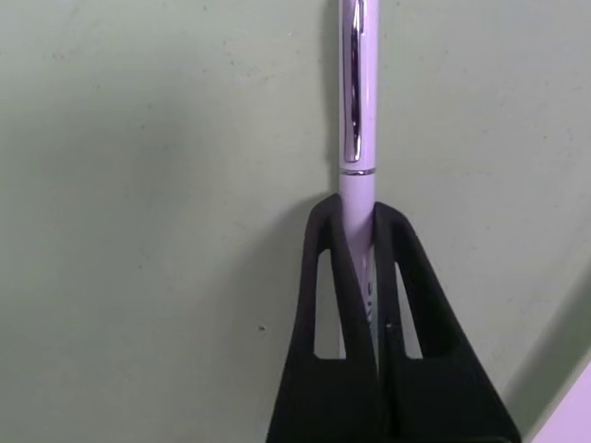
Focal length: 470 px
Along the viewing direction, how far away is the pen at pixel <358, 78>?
approx. 11.1cm
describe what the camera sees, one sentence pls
Two black gripper fingers are closed around a light purple pen with a silver clip, over a plain greyish-green surface.
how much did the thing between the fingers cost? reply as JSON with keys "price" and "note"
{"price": null, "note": "can't tell the price from a photo"}
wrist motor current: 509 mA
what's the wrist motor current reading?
The wrist motor current is 509 mA.
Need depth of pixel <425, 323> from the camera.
approx. 8.7cm
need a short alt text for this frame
Black gripper fingers holding a lilac pen above a plain grey-green surface.
